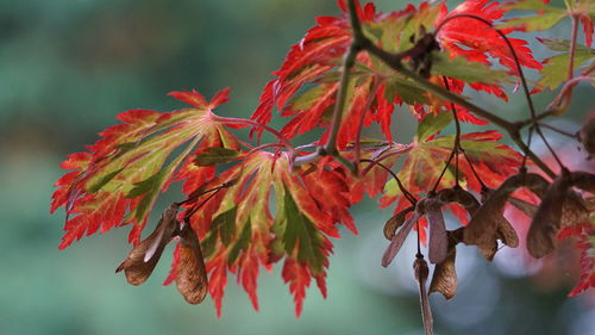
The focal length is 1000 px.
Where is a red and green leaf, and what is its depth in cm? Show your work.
Position in the image: (136, 167)
Edges: (60, 246), (226, 95)
Apparent size = √((226 - 60)² + (246 - 95)²) = 224 px
Real size ≈ 7.0 cm
Distance from the camera = focal length × real size / apparent size = 1000 × 7.0 / 224 = 31.2 cm
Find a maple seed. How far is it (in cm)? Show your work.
Position in the image: (150, 249)
Edges: (127, 280), (177, 205)
Apparent size = √((177 - 127)² + (280 - 205)²) = 90 px
Real size ≈ 2.5 cm
Distance from the camera = focal length × real size / apparent size = 1000 × 2.5 / 90 = 27.8 cm
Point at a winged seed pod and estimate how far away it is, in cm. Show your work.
Position in the image: (494, 217)
Edges: (477, 247), (531, 173)
Apparent size = √((531 - 477)² + (247 - 173)²) = 92 px
Real size ≈ 2.2 cm
Distance from the camera = focal length × real size / apparent size = 1000 × 2.2 / 92 = 23.9 cm
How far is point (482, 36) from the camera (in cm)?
29.4
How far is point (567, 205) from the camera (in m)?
0.24
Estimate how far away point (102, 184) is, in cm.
30.0
